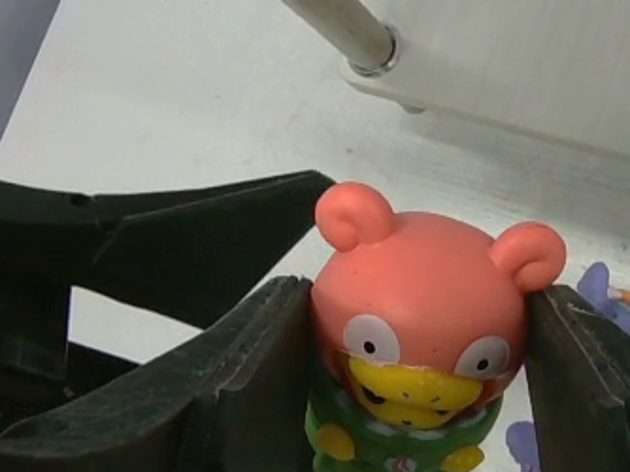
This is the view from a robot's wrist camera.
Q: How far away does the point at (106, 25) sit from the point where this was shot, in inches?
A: 23.1 in
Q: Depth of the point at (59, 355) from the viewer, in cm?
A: 23.8 cm
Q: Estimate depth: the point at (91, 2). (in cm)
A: 59.8 cm
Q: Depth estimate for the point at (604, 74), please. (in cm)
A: 32.5 cm
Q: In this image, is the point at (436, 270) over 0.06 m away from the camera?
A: Yes
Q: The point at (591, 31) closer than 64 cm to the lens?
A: Yes
